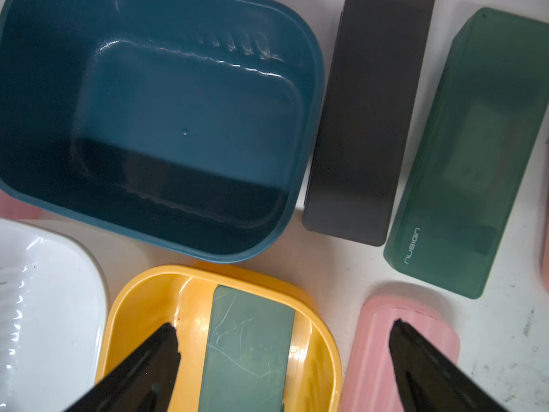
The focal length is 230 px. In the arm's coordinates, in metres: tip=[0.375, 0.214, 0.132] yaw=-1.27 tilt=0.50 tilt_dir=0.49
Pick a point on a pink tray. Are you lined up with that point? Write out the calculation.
Pink tray: pixel (369, 390)
Spot straight below the gripper: (298, 264)
Offset right in the picture ≈ 0.060 m
Offset up in the picture ≈ -0.094 m
Picture right, in the arm's axes = (cos(yaw), sin(yaw)) = (cos(-1.27), sin(-1.27)) = (0.296, -0.955)
Picture up, in the arm's axes = (-sin(yaw), cos(yaw)) = (0.955, 0.296)
Move = offset right × picture right + offset up × picture up = 0.060 × (0.296, -0.955) + (-0.094) × (0.955, 0.296) = (-0.072, -0.085) m
New position = tip + move = (0.375, 0.214) + (-0.072, -0.085) = (0.303, 0.129) m
Distance to move = √((-0.072)² + (-0.085)²) = 0.111 m
Lined up (within 0.02 m)? 0.111 ≥ 0.02, so no
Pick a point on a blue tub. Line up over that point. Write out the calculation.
Blue tub: pixel (151, 105)
Spot straight below the gripper: (298, 264)
Offset right in the picture ≈ -0.141 m
Offset up in the picture ≈ 0.140 m
Picture right, in the arm's axes = (cos(yaw), sin(yaw)) = (cos(-1.27), sin(-1.27)) = (0.296, -0.955)
Picture up, in the arm's axes = (-sin(yaw), cos(yaw)) = (0.955, 0.296)
Move = offset right × picture right + offset up × picture up = -0.141 × (0.296, -0.955) + 0.140 × (0.955, 0.296) = (0.092, 0.176) m
New position = tip + move = (0.375, 0.214) + (0.092, 0.176) = (0.467, 0.390) m
Distance to move = √(0.092² + 0.176²) = 0.199 m
Lined up to begin with (within 0.02 m)? 0.199 ≥ 0.02, so no
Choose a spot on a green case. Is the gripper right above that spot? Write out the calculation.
Green case: pixel (505, 59)
Spot straight below the gripper: (298, 264)
Offset right in the picture ≈ 0.156 m
Offset up in the picture ≈ 0.153 m
Picture right, in the arm's axes = (cos(yaw), sin(yaw)) = (cos(-1.27), sin(-1.27)) = (0.296, -0.955)
Picture up, in the arm's axes = (-sin(yaw), cos(yaw)) = (0.955, 0.296)
Move = offset right × picture right + offset up × picture up = 0.156 × (0.296, -0.955) + 0.153 × (0.955, 0.296) = (0.192, -0.104) m
New position = tip + move = (0.375, 0.214) + (0.192, -0.104) = (0.567, 0.110) m
Distance to move = √(0.192² + (-0.104)²) = 0.218 m
Lined up (within 0.02 m)? 0.218 ≥ 0.02, so no
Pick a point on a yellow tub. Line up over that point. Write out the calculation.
Yellow tub: pixel (169, 293)
Spot straight below the gripper: (298, 264)
Offset right in the picture ≈ -0.117 m
Offset up in the picture ≈ -0.025 m
Picture right, in the arm's axes = (cos(yaw), sin(yaw)) = (cos(-1.27), sin(-1.27)) = (0.296, -0.955)
Picture up, in the arm's axes = (-sin(yaw), cos(yaw)) = (0.955, 0.296)
Move = offset right × picture right + offset up × picture up = -0.117 × (0.296, -0.955) + (-0.025) × (0.955, 0.296) = (-0.059, 0.104) m
New position = tip + move = (0.375, 0.214) + (-0.059, 0.104) = (0.316, 0.318) m
Distance to move = √((-0.059)² + 0.104²) = 0.120 m
Lined up to begin with (within 0.02 m)? 0.120 ≥ 0.02, so no
